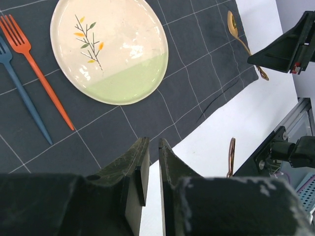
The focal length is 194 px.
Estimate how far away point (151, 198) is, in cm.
40.3
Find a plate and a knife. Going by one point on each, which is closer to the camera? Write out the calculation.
Plate: at (111, 49), depth ~ 33.6 cm
Knife: at (231, 157), depth ~ 53.2 cm
Comparison: 33.6 < 53.2
Closer: plate
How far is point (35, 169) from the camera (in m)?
0.286
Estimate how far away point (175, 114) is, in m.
0.422
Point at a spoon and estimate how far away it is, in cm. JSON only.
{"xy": [241, 39], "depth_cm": 53.3}
